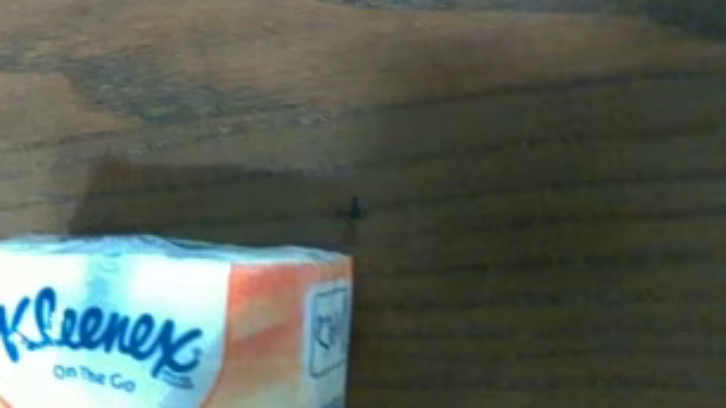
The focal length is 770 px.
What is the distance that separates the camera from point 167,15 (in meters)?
0.126

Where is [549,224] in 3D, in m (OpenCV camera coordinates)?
(0.026, 0.003, 0.113)

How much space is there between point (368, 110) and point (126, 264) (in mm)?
46

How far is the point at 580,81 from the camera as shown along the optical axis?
113mm

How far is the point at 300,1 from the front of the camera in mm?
121

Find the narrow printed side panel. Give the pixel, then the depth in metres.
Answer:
[328,338], 0.102 metres

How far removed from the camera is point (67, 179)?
5.08 inches

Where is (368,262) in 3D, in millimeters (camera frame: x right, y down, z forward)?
(0, 9, 118)

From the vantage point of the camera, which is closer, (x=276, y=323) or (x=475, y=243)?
(x=276, y=323)

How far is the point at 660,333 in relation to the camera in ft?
0.359

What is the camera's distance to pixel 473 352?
11.4 cm

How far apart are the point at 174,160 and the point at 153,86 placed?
0.013 metres

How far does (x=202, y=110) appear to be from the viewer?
0.407 feet

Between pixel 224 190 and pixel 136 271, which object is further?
pixel 224 190

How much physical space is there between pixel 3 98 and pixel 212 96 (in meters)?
0.041

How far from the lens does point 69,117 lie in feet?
0.424

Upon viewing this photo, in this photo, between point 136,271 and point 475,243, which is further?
point 475,243
